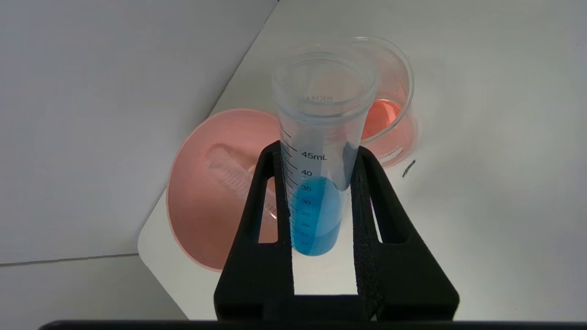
How far is the spot at (277, 162) from me, looking through this camera?
Answer: 12.0 centimetres, roughly.
What distance separates the spot at (462, 142) from the camera?
Answer: 26.7 centimetres or so.
Please tell me the depth of the spot at (193, 309) as seen from the camera.
Answer: About 34.9 centimetres.
Which is at less depth: the spot at (306, 301) or the spot at (248, 155)?
Answer: That's the spot at (306, 301).
how far away is the spot at (422, 306) from the camera in this shot
Answer: 6.4 centimetres or so.
